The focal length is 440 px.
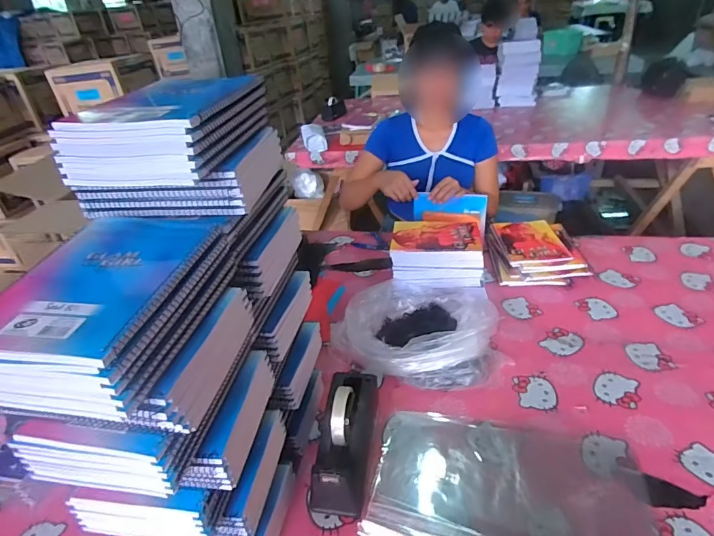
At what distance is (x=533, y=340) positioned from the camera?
0.94m

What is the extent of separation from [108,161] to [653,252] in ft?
4.21

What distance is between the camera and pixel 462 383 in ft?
2.73

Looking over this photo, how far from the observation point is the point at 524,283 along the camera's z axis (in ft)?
3.58

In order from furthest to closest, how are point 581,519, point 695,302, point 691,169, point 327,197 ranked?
point 327,197
point 691,169
point 695,302
point 581,519

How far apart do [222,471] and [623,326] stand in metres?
0.88

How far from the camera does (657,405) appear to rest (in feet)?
2.54

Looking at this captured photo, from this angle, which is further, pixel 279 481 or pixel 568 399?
pixel 568 399

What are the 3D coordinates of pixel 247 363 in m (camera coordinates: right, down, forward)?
(-0.131, 0.115, 0.531)

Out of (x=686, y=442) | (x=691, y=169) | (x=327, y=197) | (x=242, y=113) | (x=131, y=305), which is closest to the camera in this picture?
(x=131, y=305)

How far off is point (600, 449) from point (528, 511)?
163mm

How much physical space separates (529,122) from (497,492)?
2300 mm

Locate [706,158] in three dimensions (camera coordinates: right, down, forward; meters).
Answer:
(1.642, -0.515, 2.070)

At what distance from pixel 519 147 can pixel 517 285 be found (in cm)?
131.2

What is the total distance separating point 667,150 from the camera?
6.647 ft

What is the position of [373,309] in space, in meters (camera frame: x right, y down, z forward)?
(0.037, 0.091, 0.978)

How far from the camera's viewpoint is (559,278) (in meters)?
1.08

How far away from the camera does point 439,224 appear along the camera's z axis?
3.557 ft

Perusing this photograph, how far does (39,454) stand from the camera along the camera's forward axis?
407mm

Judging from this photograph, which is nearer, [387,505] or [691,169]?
[387,505]

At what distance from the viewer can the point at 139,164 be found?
1.441 feet

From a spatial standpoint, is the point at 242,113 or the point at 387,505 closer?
the point at 242,113

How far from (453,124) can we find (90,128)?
1198mm
